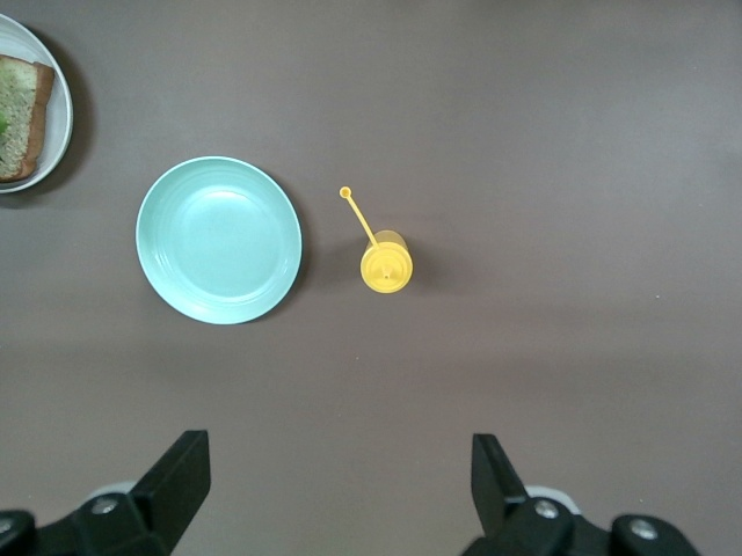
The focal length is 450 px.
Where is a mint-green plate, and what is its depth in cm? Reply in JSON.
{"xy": [217, 225], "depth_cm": 54.6}
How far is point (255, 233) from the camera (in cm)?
54.5
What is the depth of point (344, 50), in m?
0.51
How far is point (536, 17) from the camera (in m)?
0.50
